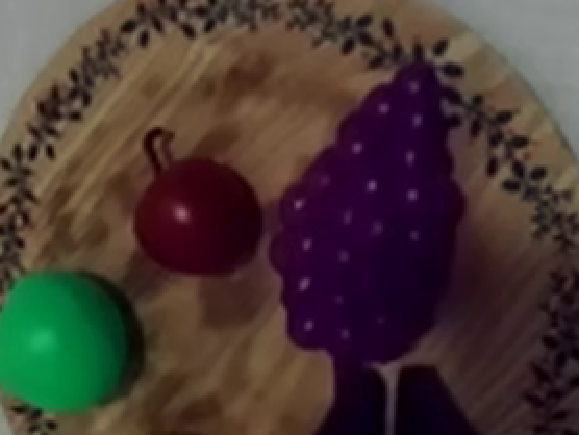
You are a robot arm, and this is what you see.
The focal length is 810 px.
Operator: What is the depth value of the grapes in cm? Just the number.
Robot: 29.5
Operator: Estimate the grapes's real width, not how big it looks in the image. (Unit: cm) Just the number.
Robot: 9.7
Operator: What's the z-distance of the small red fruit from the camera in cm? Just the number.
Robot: 32.6
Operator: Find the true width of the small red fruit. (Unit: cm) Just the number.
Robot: 5.7
